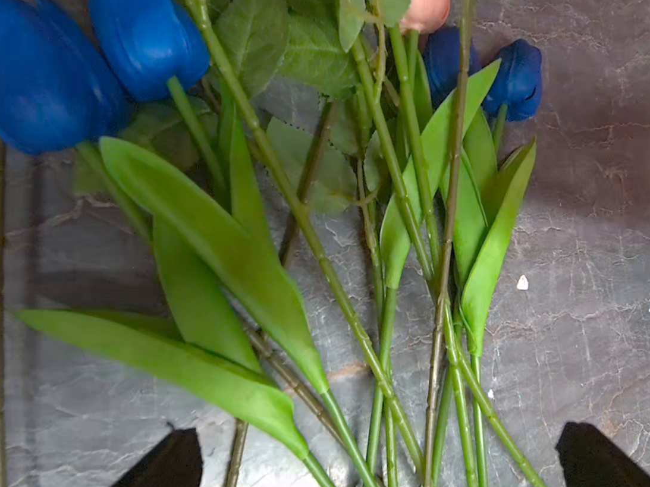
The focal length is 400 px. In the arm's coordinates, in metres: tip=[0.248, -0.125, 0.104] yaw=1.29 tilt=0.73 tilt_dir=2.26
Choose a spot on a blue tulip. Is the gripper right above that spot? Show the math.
Blue tulip: at (50, 96)
Spot straight below the gripper: (299, 373)
Gap right in the picture ≈ -0.079 m
Gap up in the picture ≈ 0.084 m
Picture right, in the arm's axes = (cos(yaw), sin(yaw)) = (cos(1.29), sin(1.29)) = (0.277, 0.961)
Picture up, in the arm's axes = (-sin(yaw), cos(yaw)) = (-0.961, 0.277)
Move = gap right * picture right + gap up * picture up = -0.079 * (0.277, 0.961) + 0.084 * (-0.961, 0.277) = (-0.103, -0.053) m
New position = tip + move = (0.248, -0.125) + (-0.103, -0.053) = (0.145, -0.178) m
Length of the move = sqrt((-0.103)^2 + (-0.053)^2) = 0.116 m
Lined up (within 0.02 m)? 0.116 >= 0.02, so no
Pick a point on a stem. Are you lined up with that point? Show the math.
Stem: at (86, 148)
Spot straight below the gripper: (299, 373)
Gap right in the picture ≈ -0.074 m
Gap up in the picture ≈ 0.075 m
Picture right, in the arm's axes = (cos(yaw), sin(yaw)) = (cos(1.29), sin(1.29)) = (0.277, 0.961)
Picture up, in the arm's axes = (-sin(yaw), cos(yaw)) = (-0.961, 0.277)
Move = gap right * picture right + gap up * picture up = -0.074 * (0.277, 0.961) + 0.075 * (-0.961, 0.277) = (-0.093, -0.050) m
New position = tip + move = (0.248, -0.125) + (-0.093, -0.050) = (0.155, -0.175) m
Length of the move = sqrt((-0.093)^2 + (-0.050)^2) = 0.106 m
Lined up (within 0.02 m)? 0.106 >= 0.02, so no
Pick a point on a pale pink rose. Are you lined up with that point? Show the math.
Pale pink rose: at (427, 12)
Spot straight below the gripper: (299, 373)
Gap right in the picture ≈ 0.058 m
Gap up in the picture ≈ 0.156 m
Picture right, in the arm's axes = (cos(yaw), sin(yaw)) = (cos(1.29), sin(1.29)) = (0.277, 0.961)
Picture up, in the arm's axes = (-sin(yaw), cos(yaw)) = (-0.961, 0.277)
Move = gap right * picture right + gap up * picture up = 0.058 * (0.277, 0.961) + 0.156 * (-0.961, 0.277) = (-0.134, 0.099) m
New position = tip + move = (0.248, -0.125) + (-0.134, 0.099) = (0.114, -0.026) m
Length of the move = sqrt((-0.134)^2 + 0.099^2) = 0.167 m
Lined up (within 0.02 m)? 0.167 >= 0.02, so no
